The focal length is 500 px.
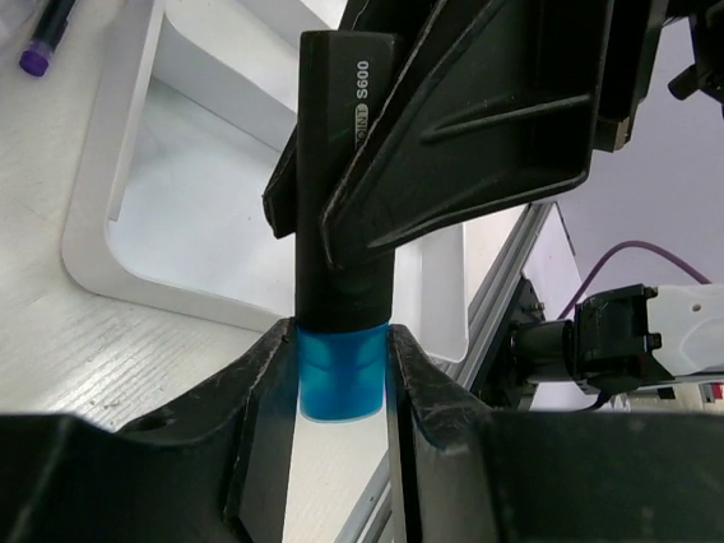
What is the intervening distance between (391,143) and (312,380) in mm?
69

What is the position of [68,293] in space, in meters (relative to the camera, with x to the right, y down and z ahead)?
(-0.121, 0.009, 0.204)

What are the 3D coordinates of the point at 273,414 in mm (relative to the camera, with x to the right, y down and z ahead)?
(-17, 27, 95)

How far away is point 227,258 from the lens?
0.875 ft

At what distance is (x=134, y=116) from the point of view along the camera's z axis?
194 mm

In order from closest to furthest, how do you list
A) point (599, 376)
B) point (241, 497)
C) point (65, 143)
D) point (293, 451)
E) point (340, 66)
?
point (241, 497), point (340, 66), point (65, 143), point (293, 451), point (599, 376)

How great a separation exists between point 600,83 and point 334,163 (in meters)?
0.07

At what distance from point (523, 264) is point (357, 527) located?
0.38 meters

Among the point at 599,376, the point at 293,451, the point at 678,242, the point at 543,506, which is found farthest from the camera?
the point at 678,242

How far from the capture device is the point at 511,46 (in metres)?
0.12

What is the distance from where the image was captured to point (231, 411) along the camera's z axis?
81 mm

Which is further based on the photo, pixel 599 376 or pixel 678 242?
pixel 678 242

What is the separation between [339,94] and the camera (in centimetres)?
10.9

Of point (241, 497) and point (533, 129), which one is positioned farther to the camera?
point (533, 129)

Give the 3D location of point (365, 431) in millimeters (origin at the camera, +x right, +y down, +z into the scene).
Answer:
(2, 107, 335)

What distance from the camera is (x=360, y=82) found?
0.361 ft

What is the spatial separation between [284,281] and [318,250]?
0.17 metres

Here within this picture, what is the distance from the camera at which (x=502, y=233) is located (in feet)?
1.88

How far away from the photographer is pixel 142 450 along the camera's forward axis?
0.142 feet

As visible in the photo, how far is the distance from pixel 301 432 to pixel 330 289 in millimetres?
187

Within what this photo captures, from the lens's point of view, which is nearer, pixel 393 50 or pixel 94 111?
pixel 393 50

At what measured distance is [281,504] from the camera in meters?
0.11

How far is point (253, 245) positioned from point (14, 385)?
0.433 feet
